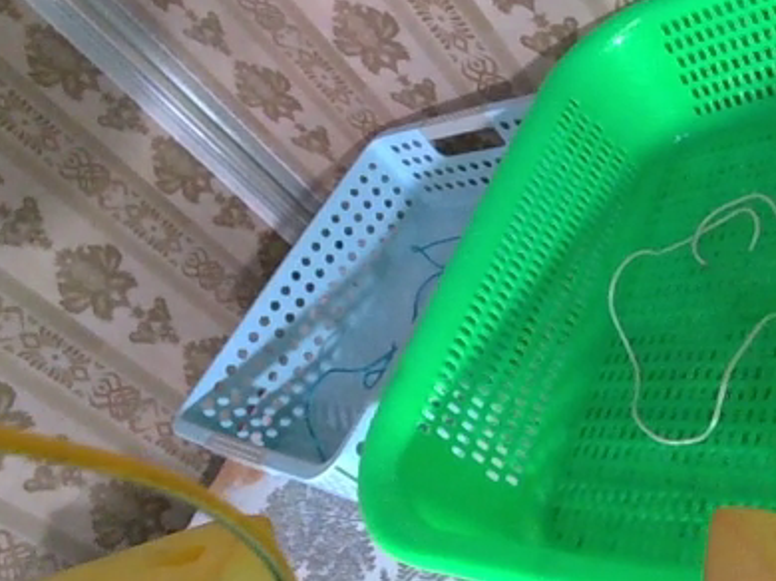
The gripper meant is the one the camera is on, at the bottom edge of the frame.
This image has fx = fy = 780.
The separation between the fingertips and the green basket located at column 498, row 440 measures 12.7 in.
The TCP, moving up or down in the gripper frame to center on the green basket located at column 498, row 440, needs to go 7.4 in down.
